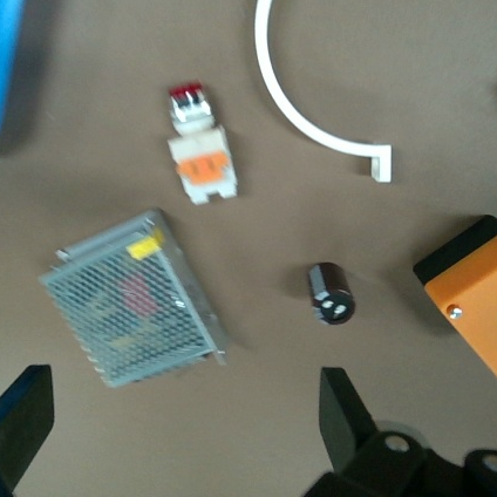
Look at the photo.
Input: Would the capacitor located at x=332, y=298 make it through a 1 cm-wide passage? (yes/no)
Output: No
